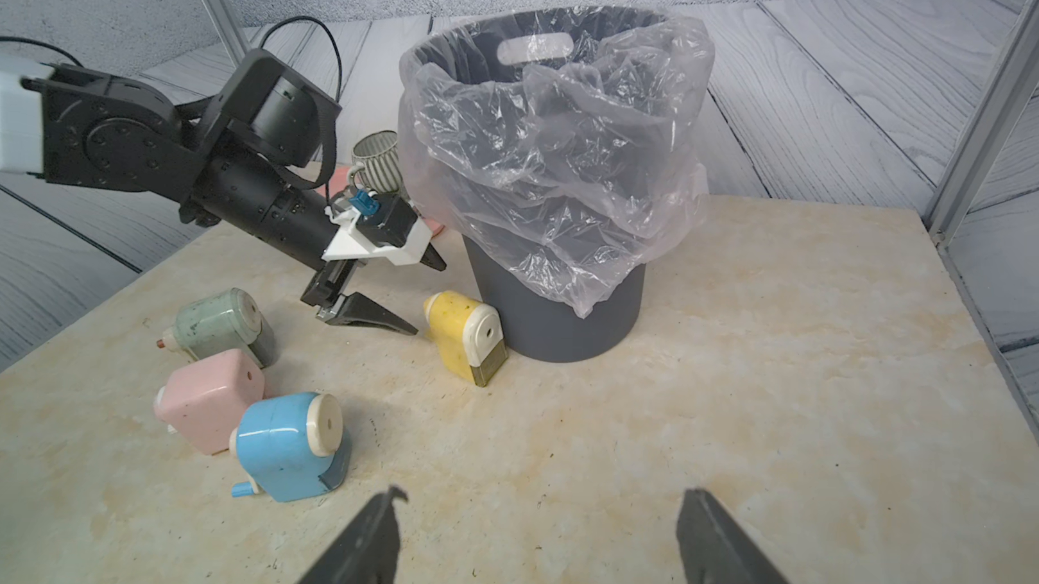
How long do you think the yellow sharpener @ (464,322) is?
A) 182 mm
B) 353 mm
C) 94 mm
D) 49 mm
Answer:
C) 94 mm
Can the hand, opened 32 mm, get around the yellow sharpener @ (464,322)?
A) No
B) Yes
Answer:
A) No
